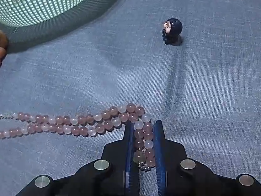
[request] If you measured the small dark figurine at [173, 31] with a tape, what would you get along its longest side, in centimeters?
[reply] ~2.2 cm
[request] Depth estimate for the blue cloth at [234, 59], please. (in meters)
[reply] ~0.138 m
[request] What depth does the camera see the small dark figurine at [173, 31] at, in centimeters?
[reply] ~14.6 cm
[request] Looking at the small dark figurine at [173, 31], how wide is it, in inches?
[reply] ~0.6 in
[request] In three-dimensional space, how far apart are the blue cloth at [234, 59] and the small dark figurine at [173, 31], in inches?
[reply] ~2.1 in
